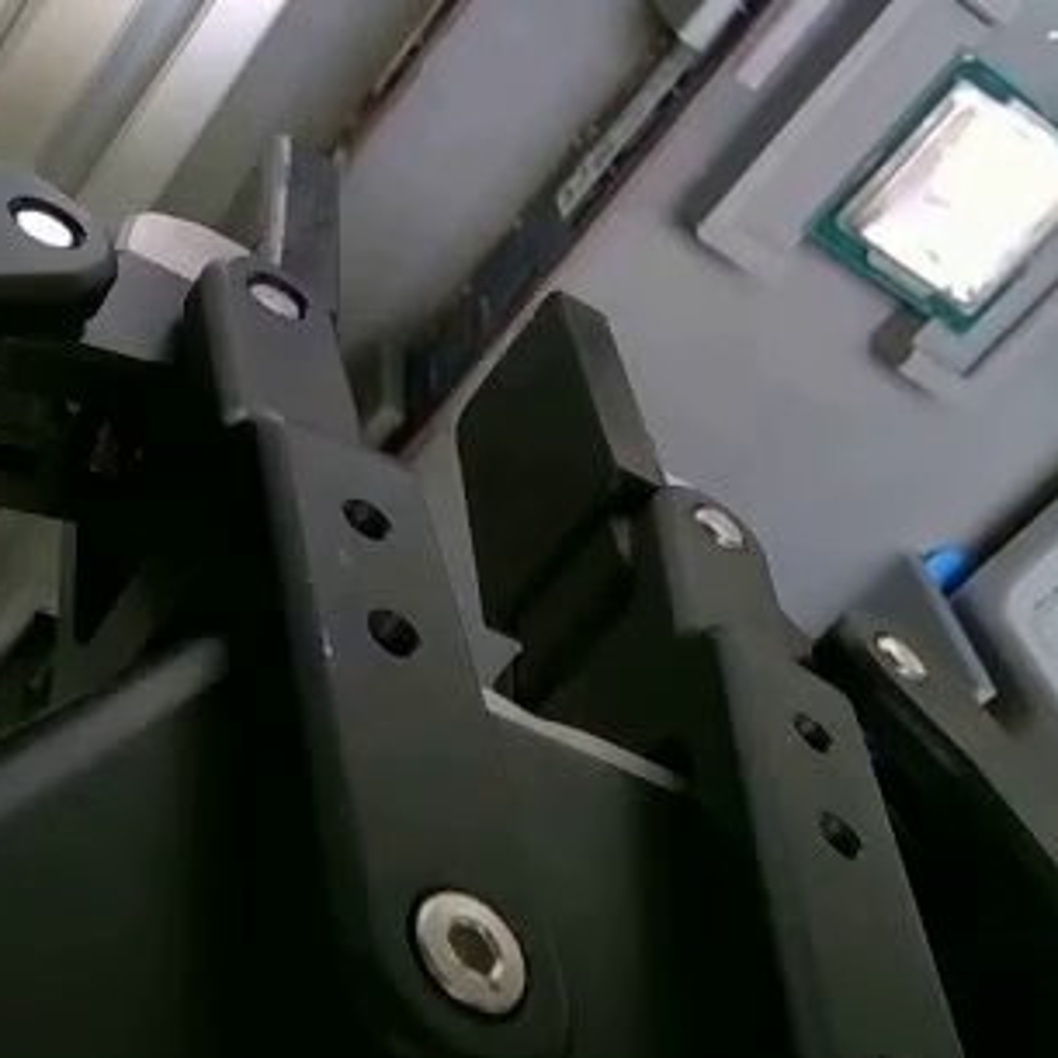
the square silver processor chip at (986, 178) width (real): 0.032 m
